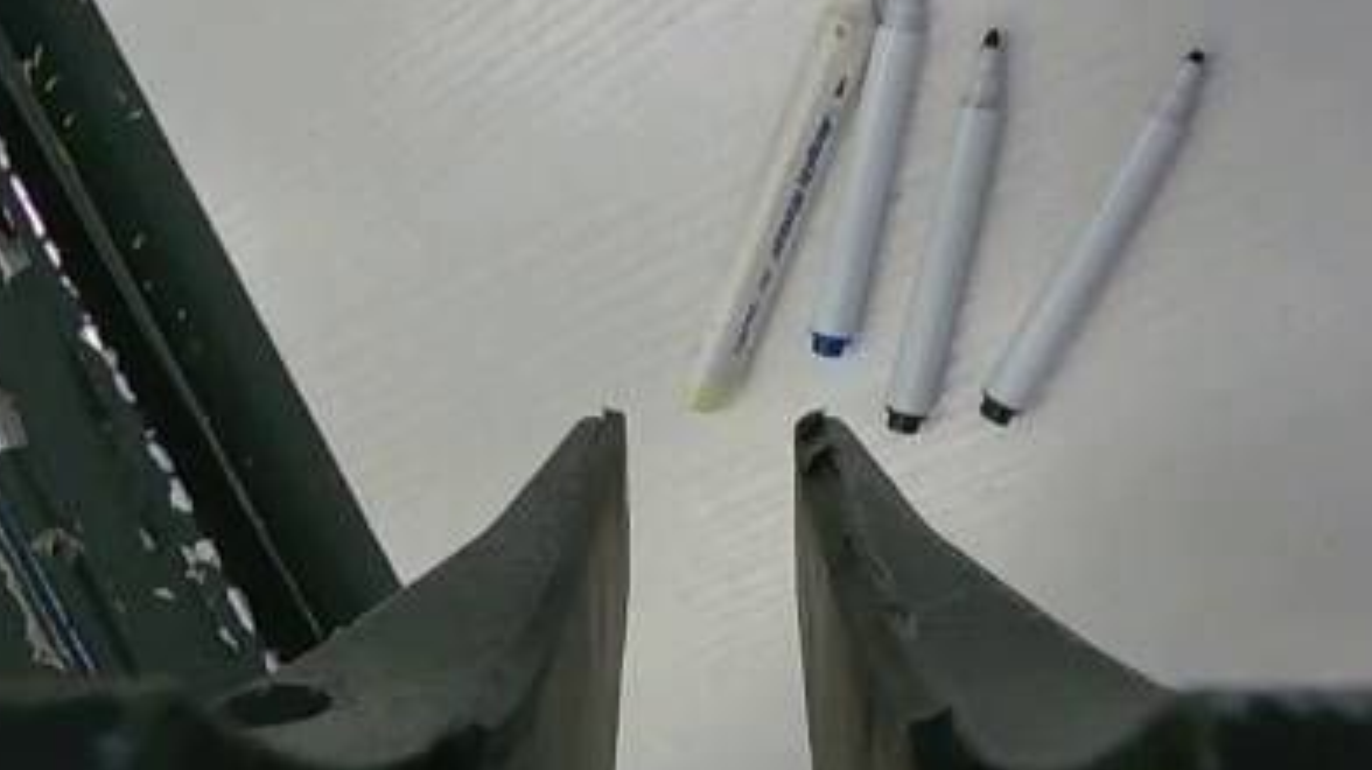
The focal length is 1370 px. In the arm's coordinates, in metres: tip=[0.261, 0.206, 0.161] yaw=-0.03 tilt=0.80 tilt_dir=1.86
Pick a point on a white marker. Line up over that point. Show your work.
White marker: at (1044, 337)
Where the gripper would land: (930, 267)
Offset right in the picture: about 0.023 m
Offset up in the picture: about -0.014 m
Picture right, in the arm's axes = (cos(yaw), sin(yaw)) = (cos(-0.03), sin(-0.03)) = (1.000, -0.030)
Picture up, in the arm's axes = (-sin(yaw), cos(yaw)) = (0.030, 1.000)
Move = offset right * picture right + offset up * picture up = 0.023 * (1.000, -0.030) + (-0.014) * (0.030, 1.000) = (0.023, -0.015) m
Target = tip + move = (0.261, 0.206) + (0.023, -0.015) = (0.284, 0.191) m
Distance to move = sqrt(0.023^2 + (-0.015)^2) = 0.027 m
Lined up already (within 0.02 m)? 0.027 >= 0.02, so no
